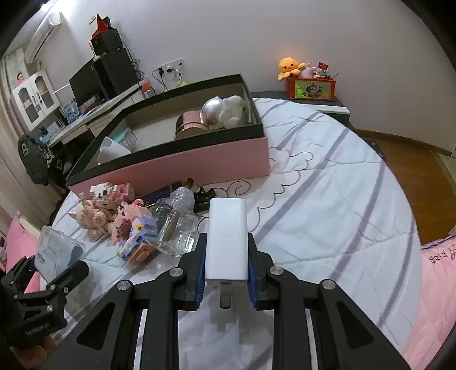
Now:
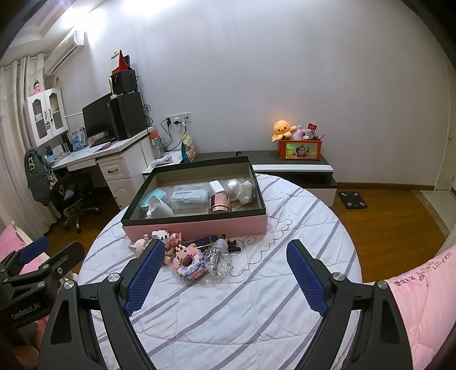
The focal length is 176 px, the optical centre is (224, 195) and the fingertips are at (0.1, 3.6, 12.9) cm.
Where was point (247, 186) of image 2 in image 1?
[234, 102]
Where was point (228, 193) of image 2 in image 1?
[207, 117]
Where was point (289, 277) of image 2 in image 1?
[313, 265]
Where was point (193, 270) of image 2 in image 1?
[131, 248]
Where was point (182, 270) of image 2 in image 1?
[119, 247]
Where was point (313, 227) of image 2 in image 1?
[349, 167]
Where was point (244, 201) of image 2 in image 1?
[230, 125]
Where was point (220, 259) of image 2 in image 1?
[177, 226]
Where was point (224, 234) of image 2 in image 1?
[190, 179]
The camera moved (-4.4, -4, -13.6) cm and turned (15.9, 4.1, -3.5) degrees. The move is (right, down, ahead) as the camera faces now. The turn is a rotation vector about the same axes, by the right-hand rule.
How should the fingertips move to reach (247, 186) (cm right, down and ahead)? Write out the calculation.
Match in image 1: (234, 102)
Lens distortion: too large to triangulate
Estimated depth ≈ 36.0 cm
Right of the camera = (x − centre x) × depth / focal length = (247 − 224) × 36.0 / 176 = 4.7 cm
Down from the camera = (y − centre y) × depth / focal length = (186 − 195) × 36.0 / 176 = -1.8 cm
From the fingertips = (right, down, depth) − fingertips = (4.7, -1.8, 36.0) − (0.1, 3.6, 12.9) = (4.6, -5.4, 23.1) cm
Is that point where the fingertips would close? no
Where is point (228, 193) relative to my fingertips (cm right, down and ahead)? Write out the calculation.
Match in image 1: (207, 117)
Lens distortion: small
With the camera's turn undone = (207, 117) rotated by (-15.9, -4.1, 3.5) degrees = (199, 169)
Shift in x = 199 − 228 = -29 px
Pixels from centre = 199 − 224 = -25 px
Depth = (focal length × move right − pixels from centre × move ahead) / shift = (176 × (-4.4) − (-25) × (-13.6)) / (-29) = (-774.4 − 340) / (-29) = -1114.4 / (-29) = 38.4 cm
Right of the camera = (x − centre x) × depth / focal length = (228 − 224) × 38.4 / 176 = 0.9 cm
Down from the camera = (y − centre y) × depth / focal length = (193 − 195) × 38.4 / 176 = -0.4 cm
From the fingertips = (right, down, depth) − fingertips = (0.9, -0.4, 38.4) − (0.1, 3.6, 12.9) = (0.8, -4.0, 25.5) cm
Is that point where the fingertips would close? no
